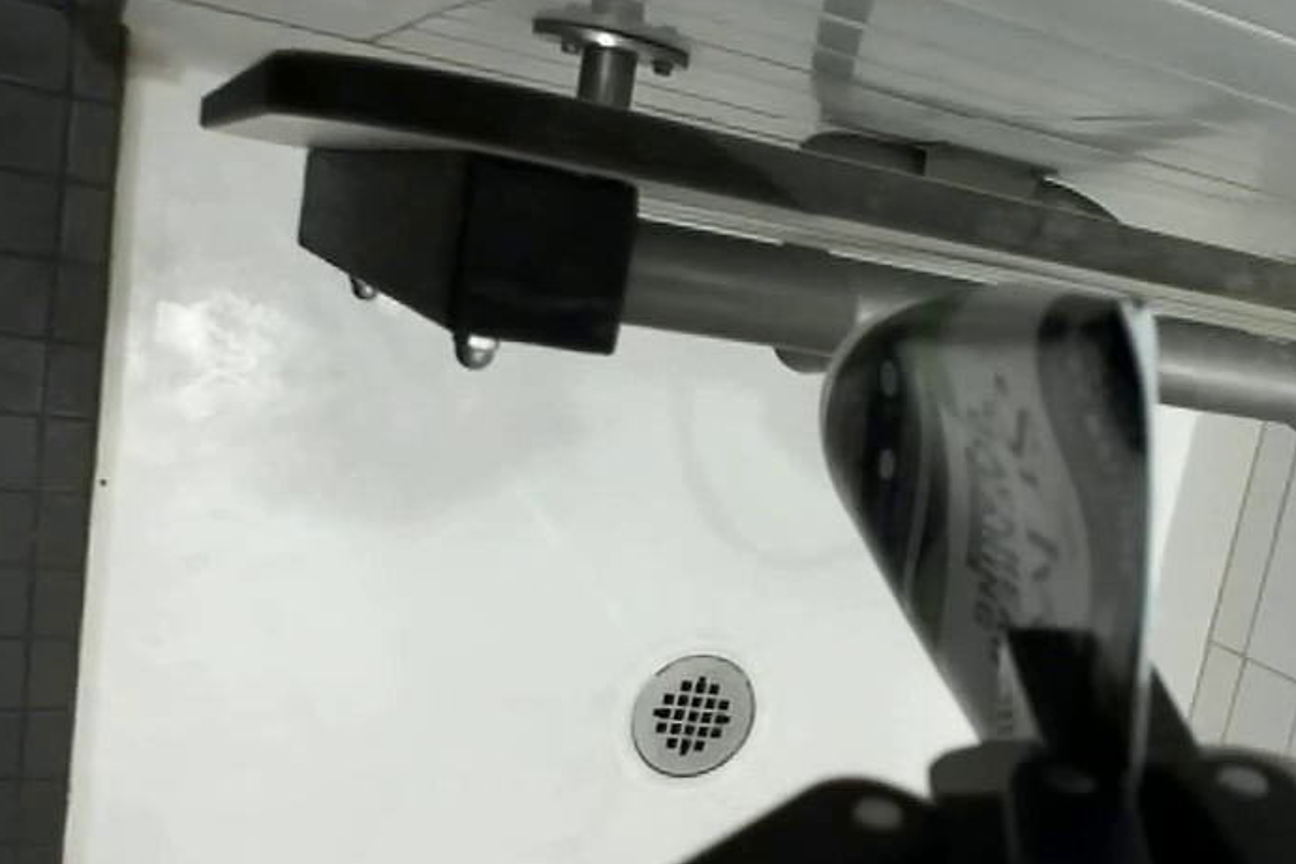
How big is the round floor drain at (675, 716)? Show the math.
Real size ≈ 11.5 cm
Edges: (632, 716), (752, 716)
Apparent size = 752 - 632 = 120 px
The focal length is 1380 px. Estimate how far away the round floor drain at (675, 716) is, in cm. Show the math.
Depth = focal length · real size / apparent size = 1380 · 11.5 / 120 = 132.2 cm
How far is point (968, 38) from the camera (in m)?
0.453
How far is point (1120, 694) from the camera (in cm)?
14.4
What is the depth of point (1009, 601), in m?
0.157
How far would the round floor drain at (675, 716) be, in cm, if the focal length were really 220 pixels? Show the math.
Depth = focal length · real size / apparent size = 220 · 11.5 / 120 = 21.1 cm
